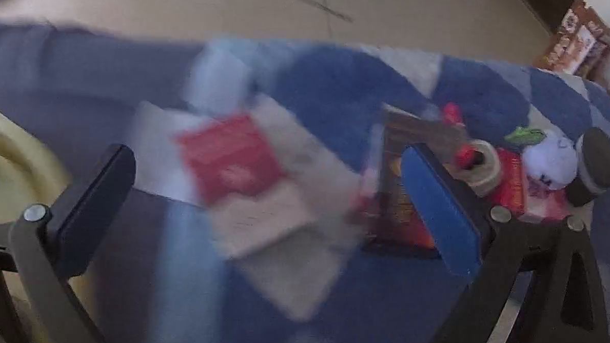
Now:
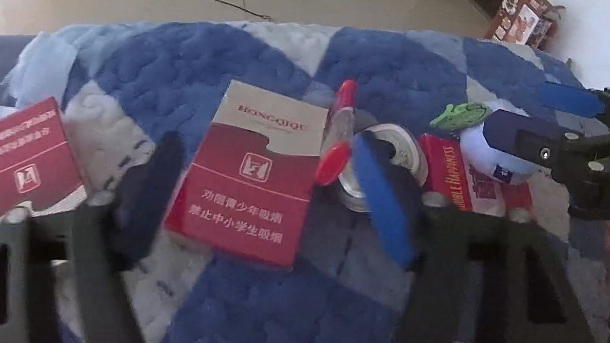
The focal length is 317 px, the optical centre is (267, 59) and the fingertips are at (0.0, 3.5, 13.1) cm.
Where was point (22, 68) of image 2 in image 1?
[197, 80]
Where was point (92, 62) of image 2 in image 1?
[267, 80]
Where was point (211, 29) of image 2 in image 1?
[354, 55]
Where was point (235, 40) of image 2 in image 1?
[372, 66]
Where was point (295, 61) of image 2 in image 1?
[415, 85]
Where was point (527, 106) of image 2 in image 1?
[573, 133]
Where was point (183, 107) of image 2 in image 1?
[340, 118]
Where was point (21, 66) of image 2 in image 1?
[196, 78]
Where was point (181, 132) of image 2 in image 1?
[341, 139]
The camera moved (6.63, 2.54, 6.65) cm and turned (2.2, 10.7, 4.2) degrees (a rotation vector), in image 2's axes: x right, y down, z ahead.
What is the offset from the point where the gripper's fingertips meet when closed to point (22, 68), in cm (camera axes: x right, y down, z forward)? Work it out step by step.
Same point in image 1: (197, 80)
Lens distortion: too large to triangulate
Estimated depth ≈ 17.4 cm
Right of the camera ≈ -17.2 cm
Down from the camera ≈ 0.6 cm
From the fingertips = (right, down, depth) − fingertips = (-17.2, 0.6, 17.4) − (0.0, 3.5, 13.1) = (-17.2, -2.9, 4.3) cm
Is that point where the fingertips would close? no
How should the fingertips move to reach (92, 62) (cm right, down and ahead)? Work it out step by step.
Same point in image 1: (267, 80)
Lens distortion: too large to triangulate
Estimated depth ≈ 19.0 cm
Right of the camera ≈ -11.7 cm
Down from the camera ≈ 0.2 cm
From the fingertips = (right, down, depth) − fingertips = (-11.7, 0.2, 19.0) − (0.0, 3.5, 13.1) = (-11.7, -3.3, 5.9) cm
Is that point where the fingertips would close? no
